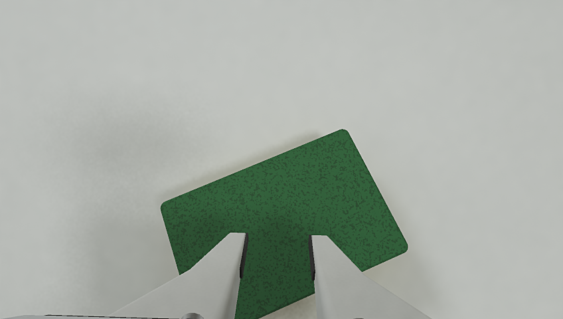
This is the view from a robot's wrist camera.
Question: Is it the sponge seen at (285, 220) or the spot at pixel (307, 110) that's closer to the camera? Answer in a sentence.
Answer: The nearer one is the sponge seen at (285, 220).

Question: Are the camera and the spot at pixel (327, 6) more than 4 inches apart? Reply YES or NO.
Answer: YES

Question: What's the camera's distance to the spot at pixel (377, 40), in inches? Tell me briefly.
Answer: 8.4 inches from the camera.

